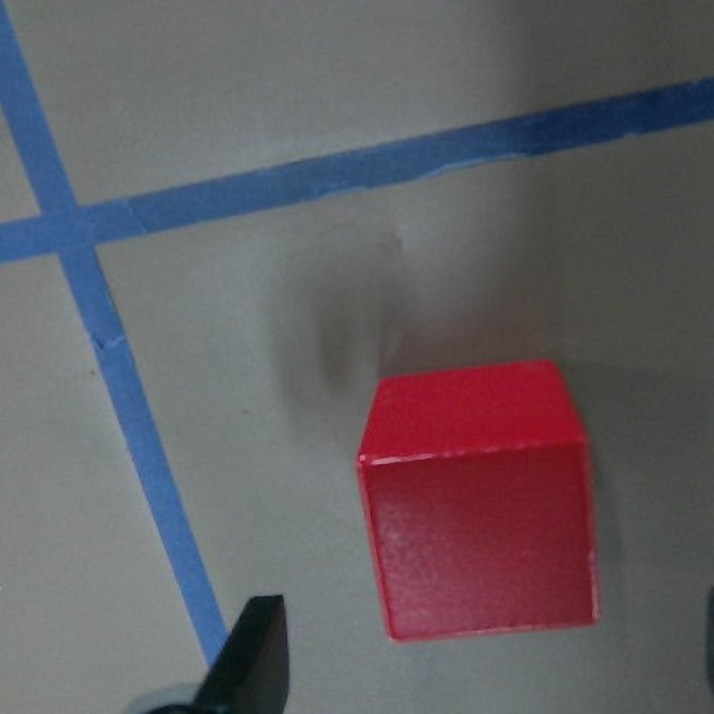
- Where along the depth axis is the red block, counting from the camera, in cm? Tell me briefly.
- About 14.5 cm.
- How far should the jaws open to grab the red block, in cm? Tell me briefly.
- I'd estimate 4.8 cm.
